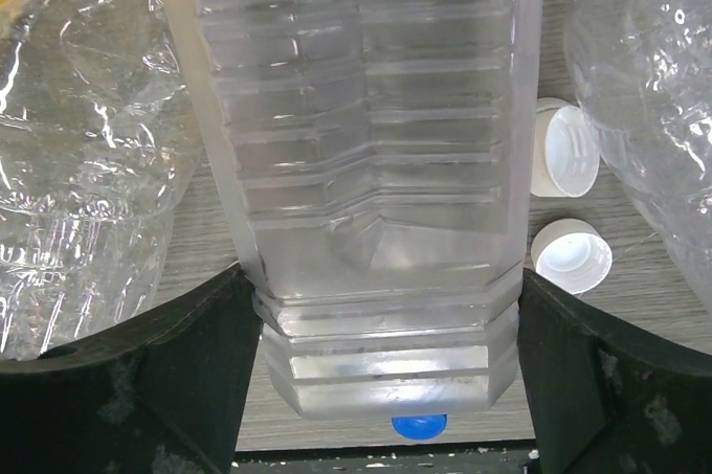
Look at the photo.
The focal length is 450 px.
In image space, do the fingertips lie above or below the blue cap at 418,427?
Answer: Above
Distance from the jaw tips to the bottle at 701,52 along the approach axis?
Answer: 0.030 metres
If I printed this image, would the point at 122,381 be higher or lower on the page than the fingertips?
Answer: Lower
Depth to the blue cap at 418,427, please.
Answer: 0.241 metres
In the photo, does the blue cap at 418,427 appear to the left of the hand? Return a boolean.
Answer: False
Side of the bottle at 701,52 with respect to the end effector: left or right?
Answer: Right
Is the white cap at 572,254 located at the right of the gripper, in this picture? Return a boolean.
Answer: True
